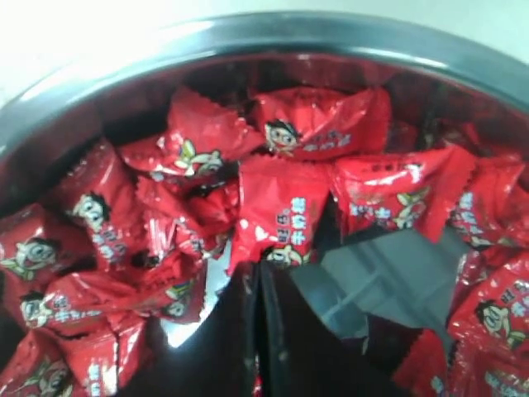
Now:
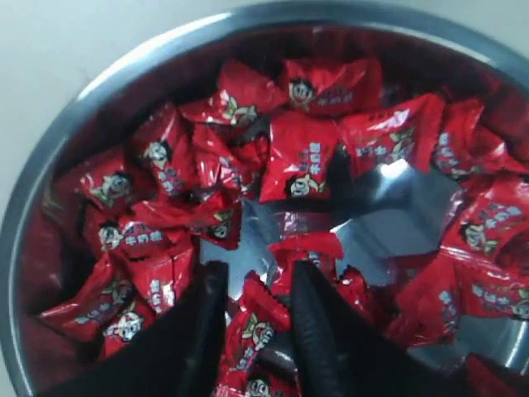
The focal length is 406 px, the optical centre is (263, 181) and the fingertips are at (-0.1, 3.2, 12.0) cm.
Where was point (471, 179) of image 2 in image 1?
[495, 247]
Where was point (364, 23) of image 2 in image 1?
[368, 52]
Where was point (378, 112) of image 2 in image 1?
[384, 162]
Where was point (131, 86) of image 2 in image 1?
[55, 122]
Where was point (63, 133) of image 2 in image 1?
out of view
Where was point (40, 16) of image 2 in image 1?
out of view
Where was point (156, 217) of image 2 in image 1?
[89, 295]
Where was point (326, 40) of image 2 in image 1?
[318, 69]
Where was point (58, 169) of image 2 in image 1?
out of view
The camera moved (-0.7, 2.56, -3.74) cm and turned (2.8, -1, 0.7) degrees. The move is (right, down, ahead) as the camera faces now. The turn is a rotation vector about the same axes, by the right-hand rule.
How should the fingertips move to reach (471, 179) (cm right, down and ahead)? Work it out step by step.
In image 1: (495, 247)
Lens distortion: small
With the camera's turn undone = (495, 247) rotated by (-2.8, 1, -0.7) degrees = (508, 265)
Disparity in y = 265 - 179 = 86 px
Pixels from centre = 265 - 181 = 84 px
Depth = (focal length * move down - pixels from centre * move ahead) / disparity = (406 * 2.56 - 84 * (-3.74)) / 86 = (1039.36 - (-314.16)) / 86 = 1353.52 / 86 = 15.7 cm
Right of the camera = (x - centre x) * depth / focal length = (471 - 263) * 15.7 / 406 = 8.0 cm
Down from the camera = (y - centre y) * depth / focal length = (179 - 181) * 15.7 / 406 = -0.1 cm
From the fingertips = (right, down, depth) - fingertips = (8.0, -0.1, 15.7) - (-0.1, 3.2, 12.0) = (8.1, -3.3, 3.7) cm
Would the fingertips close on that exact spot? no
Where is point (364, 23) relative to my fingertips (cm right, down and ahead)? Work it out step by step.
In image 1: (368, 52)
Lens distortion: small
With the camera's turn undone = (368, 52) rotated by (-2.8, 1, -0.7) degrees = (373, 72)
Disparity in y = 72 - 23 = 49 px
Pixels from centre = 72 - 181 = -109 px
Depth = (focal length * move down - pixels from centre * move ahead) / disparity = (406 * 2.56 - (-109) * (-3.74)) / 49 = (1039.36 - 407.66) / 49 = 631.7 / 49 = 12.9 cm
Right of the camera = (x - centre x) * depth / focal length = (364 - 263) * 12.9 / 406 = 3.2 cm
Down from the camera = (y - centre y) * depth / focal length = (23 - 181) * 12.9 / 406 = -5.0 cm
From the fingertips = (right, down, depth) - fingertips = (3.2, -5.0, 12.9) - (-0.1, 3.2, 12.0) = (3.3, -8.2, 0.9) cm
Would the fingertips close on that exact spot? no
